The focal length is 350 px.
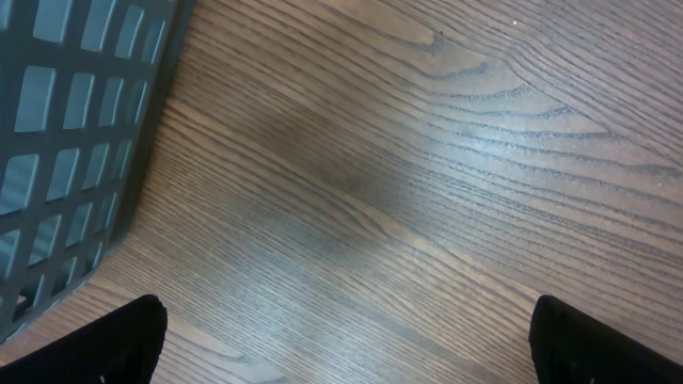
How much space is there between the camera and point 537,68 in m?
0.225

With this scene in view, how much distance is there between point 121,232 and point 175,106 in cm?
10.3

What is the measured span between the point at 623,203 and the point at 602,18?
122 mm

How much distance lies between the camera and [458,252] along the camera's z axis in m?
0.253

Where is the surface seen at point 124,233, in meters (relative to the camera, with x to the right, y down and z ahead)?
(-0.170, 0.031, 0.268)

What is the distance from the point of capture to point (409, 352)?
0.272 metres

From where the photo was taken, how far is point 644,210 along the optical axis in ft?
0.771

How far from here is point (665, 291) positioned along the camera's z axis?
0.799 feet

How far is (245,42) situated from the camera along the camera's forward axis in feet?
0.784

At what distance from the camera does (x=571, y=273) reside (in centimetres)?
24.8

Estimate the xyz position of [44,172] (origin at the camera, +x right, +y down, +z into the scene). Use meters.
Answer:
(-0.134, -0.009, 0.154)

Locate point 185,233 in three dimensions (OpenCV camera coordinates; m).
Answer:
(-0.123, 0.031, 0.271)

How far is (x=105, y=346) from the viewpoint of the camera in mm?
71

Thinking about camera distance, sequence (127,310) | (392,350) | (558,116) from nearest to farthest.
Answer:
(127,310) → (558,116) → (392,350)

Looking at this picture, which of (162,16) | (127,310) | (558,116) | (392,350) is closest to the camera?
(127,310)

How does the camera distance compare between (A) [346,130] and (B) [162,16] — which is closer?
(B) [162,16]

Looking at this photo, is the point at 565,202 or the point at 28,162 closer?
the point at 28,162

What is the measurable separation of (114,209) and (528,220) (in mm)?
285

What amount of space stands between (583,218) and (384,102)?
6.30 inches

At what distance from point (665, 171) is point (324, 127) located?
0.230 meters

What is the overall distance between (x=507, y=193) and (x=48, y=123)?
0.259m

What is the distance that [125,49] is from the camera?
17.3 centimetres
